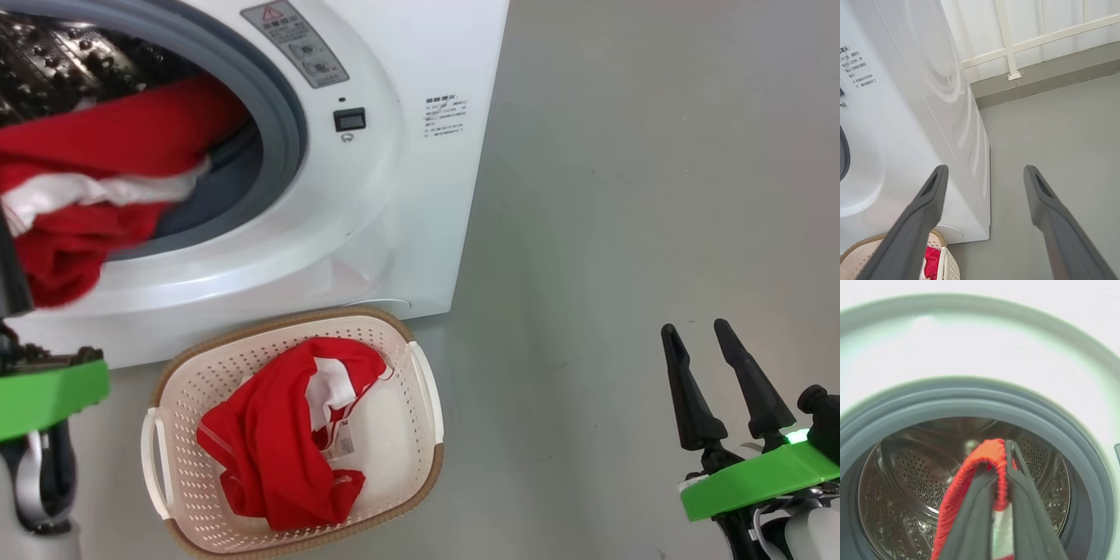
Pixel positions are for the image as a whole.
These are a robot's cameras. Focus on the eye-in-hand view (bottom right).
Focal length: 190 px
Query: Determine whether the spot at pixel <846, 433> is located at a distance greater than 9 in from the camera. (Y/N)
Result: N
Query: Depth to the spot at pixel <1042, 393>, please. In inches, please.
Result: The camera is 6.3 in from the spot at pixel <1042, 393>.
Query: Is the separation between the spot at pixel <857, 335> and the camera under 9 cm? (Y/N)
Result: N
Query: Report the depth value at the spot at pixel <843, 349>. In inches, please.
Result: The spot at pixel <843, 349> sits about 6.2 in away.
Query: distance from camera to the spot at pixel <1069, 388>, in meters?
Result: 0.157 m or so.
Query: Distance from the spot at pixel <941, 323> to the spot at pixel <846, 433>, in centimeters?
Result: Around 12.0 cm, point to point.
